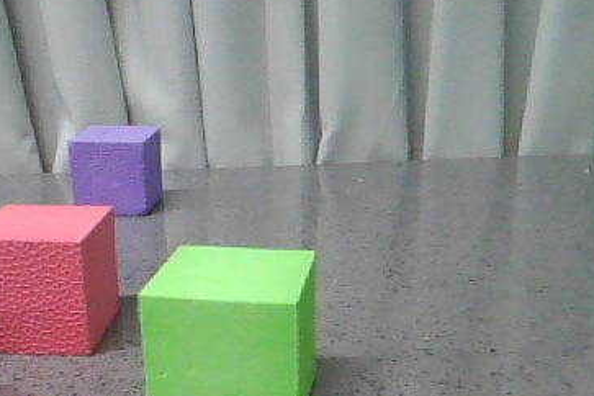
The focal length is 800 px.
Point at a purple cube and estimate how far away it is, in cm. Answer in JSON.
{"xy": [117, 161], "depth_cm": 60.9}
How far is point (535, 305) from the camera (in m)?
0.429
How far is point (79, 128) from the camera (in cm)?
75.1
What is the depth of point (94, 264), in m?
0.395
